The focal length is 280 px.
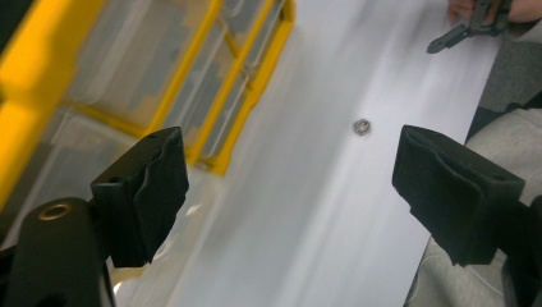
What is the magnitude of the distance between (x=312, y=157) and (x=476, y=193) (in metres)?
0.342

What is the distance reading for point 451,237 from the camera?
0.077m

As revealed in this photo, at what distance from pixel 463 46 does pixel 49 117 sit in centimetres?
50.2

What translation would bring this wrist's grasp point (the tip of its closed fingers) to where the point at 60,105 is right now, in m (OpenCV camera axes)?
(-0.108, -0.025, 0.017)

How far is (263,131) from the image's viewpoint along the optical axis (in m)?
0.425

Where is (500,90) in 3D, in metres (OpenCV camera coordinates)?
(0.835, -0.232, 1.002)

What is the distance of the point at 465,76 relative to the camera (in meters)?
0.402

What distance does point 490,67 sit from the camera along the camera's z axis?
0.400 meters

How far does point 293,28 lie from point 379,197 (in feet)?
0.960

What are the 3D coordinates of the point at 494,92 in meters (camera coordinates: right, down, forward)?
(0.813, -0.223, 1.003)

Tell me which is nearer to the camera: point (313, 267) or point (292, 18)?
point (313, 267)

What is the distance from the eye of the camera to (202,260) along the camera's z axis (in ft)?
1.326

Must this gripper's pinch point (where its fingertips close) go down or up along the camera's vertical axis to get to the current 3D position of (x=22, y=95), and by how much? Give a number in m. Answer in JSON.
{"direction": "up", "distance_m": 0.027}

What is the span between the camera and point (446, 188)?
0.078 metres

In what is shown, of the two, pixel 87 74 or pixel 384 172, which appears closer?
pixel 87 74

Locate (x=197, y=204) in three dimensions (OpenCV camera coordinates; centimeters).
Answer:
(-10.4, 7.1, 39.1)

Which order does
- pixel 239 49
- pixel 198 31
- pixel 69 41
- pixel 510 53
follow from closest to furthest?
pixel 69 41 → pixel 198 31 → pixel 239 49 → pixel 510 53

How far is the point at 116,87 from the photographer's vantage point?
0.549ft

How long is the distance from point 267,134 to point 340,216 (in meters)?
0.160

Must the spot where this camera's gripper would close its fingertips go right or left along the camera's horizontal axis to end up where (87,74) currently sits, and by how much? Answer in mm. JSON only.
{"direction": "left", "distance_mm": 100}

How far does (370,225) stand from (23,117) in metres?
0.382

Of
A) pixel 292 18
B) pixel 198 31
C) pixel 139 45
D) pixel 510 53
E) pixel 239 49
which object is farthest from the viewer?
pixel 510 53

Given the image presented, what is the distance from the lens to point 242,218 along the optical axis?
408mm

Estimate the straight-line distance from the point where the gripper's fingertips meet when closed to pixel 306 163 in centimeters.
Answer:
30.2

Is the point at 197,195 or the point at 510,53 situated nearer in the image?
the point at 197,195

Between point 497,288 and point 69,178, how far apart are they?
0.446 metres

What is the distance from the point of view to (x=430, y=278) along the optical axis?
36.8 cm
